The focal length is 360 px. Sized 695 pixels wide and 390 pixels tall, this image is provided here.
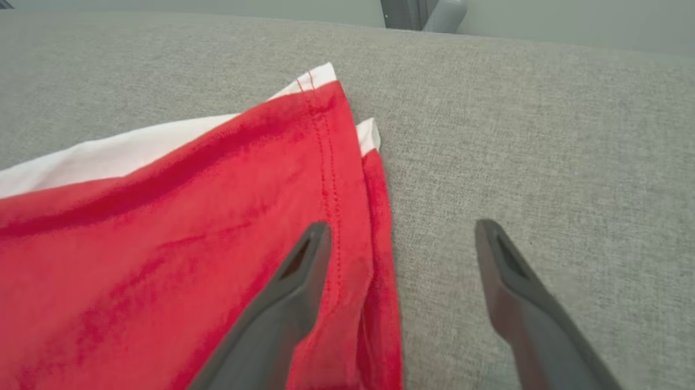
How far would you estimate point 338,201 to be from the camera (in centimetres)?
15.7

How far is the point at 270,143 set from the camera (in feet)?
0.604

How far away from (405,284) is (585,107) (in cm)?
12.3

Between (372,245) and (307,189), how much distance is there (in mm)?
42

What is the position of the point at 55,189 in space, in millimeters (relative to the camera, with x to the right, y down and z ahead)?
(-136, -2, 183)

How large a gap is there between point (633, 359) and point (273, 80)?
213 millimetres

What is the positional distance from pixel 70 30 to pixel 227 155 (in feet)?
0.778

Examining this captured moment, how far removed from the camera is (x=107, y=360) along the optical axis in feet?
0.472

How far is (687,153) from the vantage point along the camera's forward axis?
14.0cm

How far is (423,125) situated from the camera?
17.7cm

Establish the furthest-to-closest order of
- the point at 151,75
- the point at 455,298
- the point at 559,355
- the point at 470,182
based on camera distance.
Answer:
the point at 151,75
the point at 470,182
the point at 455,298
the point at 559,355

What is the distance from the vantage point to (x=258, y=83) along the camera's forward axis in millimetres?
219

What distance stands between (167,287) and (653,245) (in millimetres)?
192

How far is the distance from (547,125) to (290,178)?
0.402 feet

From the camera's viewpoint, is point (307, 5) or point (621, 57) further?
point (307, 5)

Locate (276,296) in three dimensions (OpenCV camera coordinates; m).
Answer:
(-0.016, 0.023, 0.083)

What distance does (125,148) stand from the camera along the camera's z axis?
0.188 meters

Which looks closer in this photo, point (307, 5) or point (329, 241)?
point (329, 241)

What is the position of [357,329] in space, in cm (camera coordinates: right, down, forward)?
(0.4, 4.5, 12.1)

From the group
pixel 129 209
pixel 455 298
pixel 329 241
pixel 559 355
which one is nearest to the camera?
pixel 559 355

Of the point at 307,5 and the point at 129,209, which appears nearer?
the point at 129,209

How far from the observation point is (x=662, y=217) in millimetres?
129

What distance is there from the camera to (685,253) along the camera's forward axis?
12.0 centimetres
